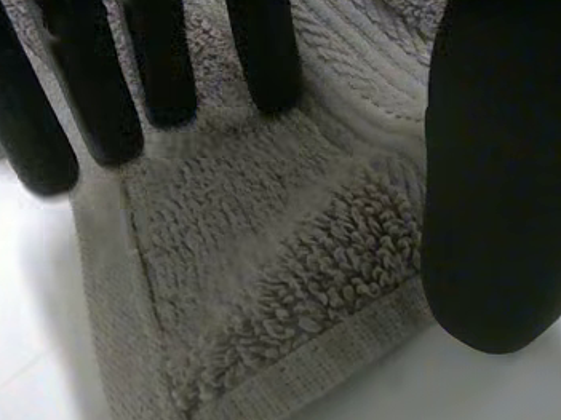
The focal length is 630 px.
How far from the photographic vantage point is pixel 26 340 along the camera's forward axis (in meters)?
0.152

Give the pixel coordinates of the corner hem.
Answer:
(251, 396)

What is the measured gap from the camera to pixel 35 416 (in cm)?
13.2

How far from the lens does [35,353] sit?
0.483 feet

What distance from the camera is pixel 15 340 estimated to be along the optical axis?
155 millimetres
